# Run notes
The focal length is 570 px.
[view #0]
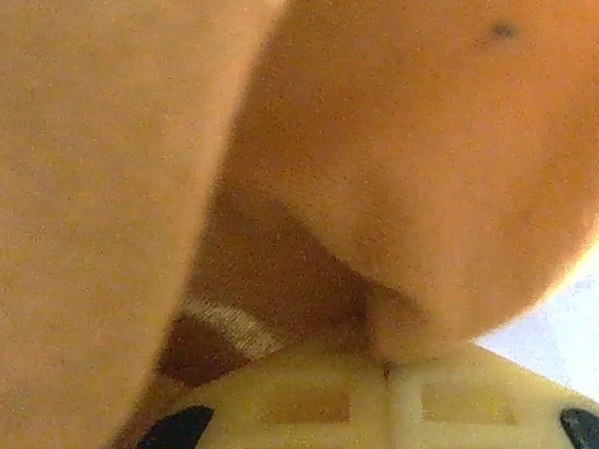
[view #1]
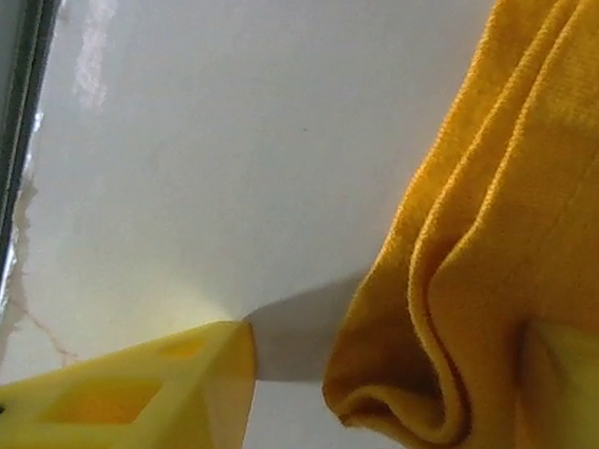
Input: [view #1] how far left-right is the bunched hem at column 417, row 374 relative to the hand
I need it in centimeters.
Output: Right: 0.5 cm.
